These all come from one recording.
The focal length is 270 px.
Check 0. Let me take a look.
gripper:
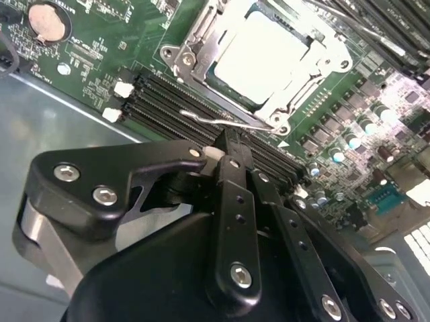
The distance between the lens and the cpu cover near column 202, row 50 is 156 millimeters.
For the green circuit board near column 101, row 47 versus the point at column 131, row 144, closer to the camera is the point at column 131, row 144.
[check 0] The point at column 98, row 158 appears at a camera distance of 81 millimeters.
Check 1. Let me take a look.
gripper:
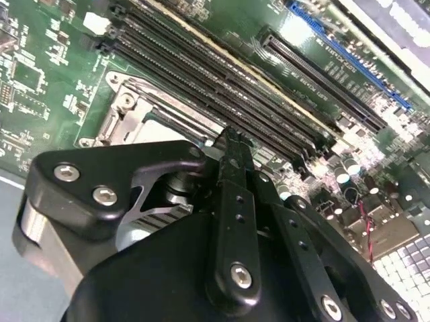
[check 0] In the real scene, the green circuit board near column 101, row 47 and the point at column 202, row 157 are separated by 107 millimeters, point to point.
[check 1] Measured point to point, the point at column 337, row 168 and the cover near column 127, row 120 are 145 millimeters apart.
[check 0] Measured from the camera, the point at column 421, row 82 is 151 millimeters away.
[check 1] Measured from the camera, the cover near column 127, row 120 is 165 millimeters away.
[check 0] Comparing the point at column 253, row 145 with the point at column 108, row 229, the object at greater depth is the point at column 253, row 145.
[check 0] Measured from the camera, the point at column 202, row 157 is 111 millimeters away.
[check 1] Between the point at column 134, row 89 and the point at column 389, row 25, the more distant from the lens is the point at column 134, row 89.
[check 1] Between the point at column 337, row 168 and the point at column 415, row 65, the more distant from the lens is the point at column 337, row 168.
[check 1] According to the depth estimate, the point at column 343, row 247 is 98 millimeters from the camera.
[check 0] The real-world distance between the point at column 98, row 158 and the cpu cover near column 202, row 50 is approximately 102 millimeters.
